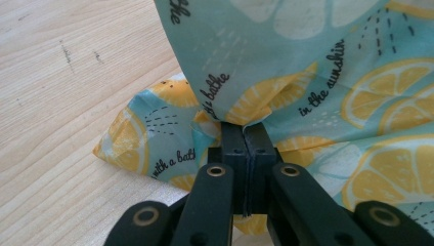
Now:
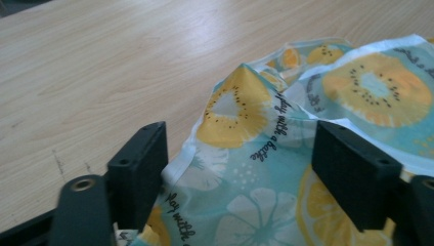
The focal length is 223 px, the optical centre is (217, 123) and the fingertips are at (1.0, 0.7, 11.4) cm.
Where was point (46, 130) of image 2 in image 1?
[53, 22]
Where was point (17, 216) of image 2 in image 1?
[23, 101]
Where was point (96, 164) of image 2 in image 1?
[106, 53]
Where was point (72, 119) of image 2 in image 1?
[80, 11]
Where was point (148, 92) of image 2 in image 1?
out of view
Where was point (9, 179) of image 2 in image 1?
[15, 67]
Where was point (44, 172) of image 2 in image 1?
[51, 61]
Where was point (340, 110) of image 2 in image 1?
out of view
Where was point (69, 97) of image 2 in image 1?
out of view
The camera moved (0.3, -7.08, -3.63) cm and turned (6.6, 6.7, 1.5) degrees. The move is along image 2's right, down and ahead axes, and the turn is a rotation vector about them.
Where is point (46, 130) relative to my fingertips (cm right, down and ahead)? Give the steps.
Same point in image 1: (53, 22)
Lens distortion: small
With the camera's turn undone = (53, 22) rotated by (-6.6, -6.7, -1.5) degrees = (15, 48)
Parallax in y = 48 - 130 = -82 px
Pixels from centre = 48 - 123 = -75 px
Depth = (focal length · move down - pixels from centre · move ahead) / parallax = (223 · (-7.08) - (-75) · (-3.63)) / (-82) = (-1578.84 - 272.25) / (-82) = -1851.09 / (-82) = 22.6 cm
Right of the camera ≈ -17.5 cm
Down from the camera ≈ 0.8 cm
Offset = (right, down, depth) - fingertips = (-17.5, 0.8, 22.6) - (1.0, 0.7, 11.4) = (-18.5, 0.1, 11.2) cm
Is that point where the fingertips would close? no
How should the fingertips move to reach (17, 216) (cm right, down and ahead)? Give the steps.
Same point in image 1: (23, 101)
Lens distortion: small
With the camera's turn undone = (23, 101) rotated by (-6.6, -6.7, -1.5) degrees = (-28, 132)
Parallax in y = 132 - 216 = -84 px
Pixels from centre = 132 - 123 = 9 px
Depth = (focal length · move down - pixels from centre · move ahead) / parallax = (223 · (-7.08) - 9 · (-3.63)) / (-84) = (-1578.84 - (-32.67)) / (-84) = -1546.17 / (-84) = 18.4 cm
Right of the camera = (x - centre x) · depth / focal length = (17 - 217) · 18.4 / 223 = -16.5 cm
Down from the camera = (y - centre y) · depth / focal length = (216 - 123) · 18.4 / 223 = 7.7 cm
Offset = (right, down, depth) - fingertips = (-16.5, 7.7, 18.4) - (1.0, 0.7, 11.4) = (-17.5, 7.0, 7.0) cm
Is that point where the fingertips would close? no
